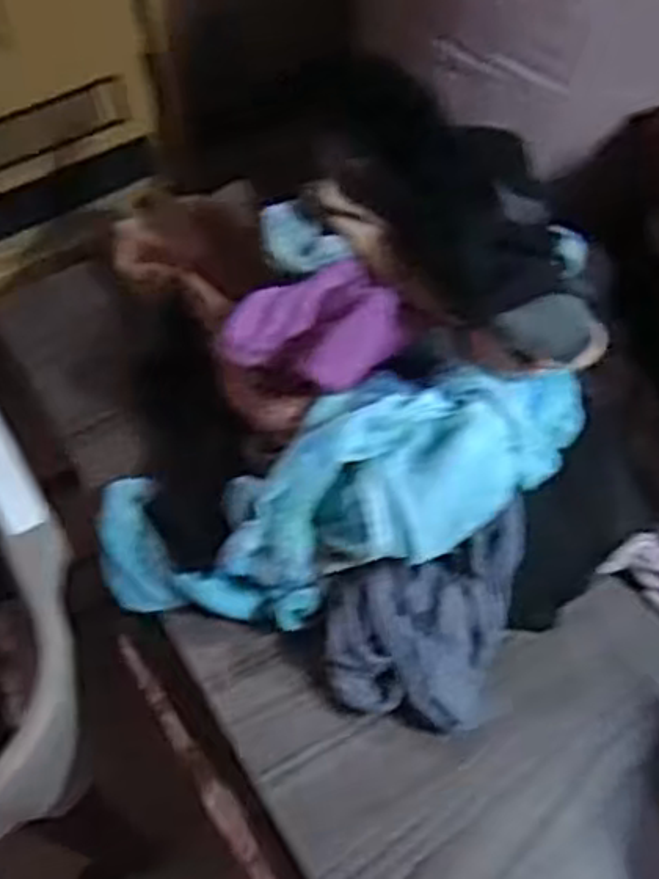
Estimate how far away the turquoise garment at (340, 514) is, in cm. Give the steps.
Edges: (110, 591), (582, 399)
Real size ≈ 27.0 cm
Size in pixels = sqrt((582 - 110)^2 + (591 - 399)^2) = 510 px
Focal length ≈ 1020 px
Distance from the camera = focal length * real size / size in pixels = 1020 * 27.0 / 510 = 54.0 cm
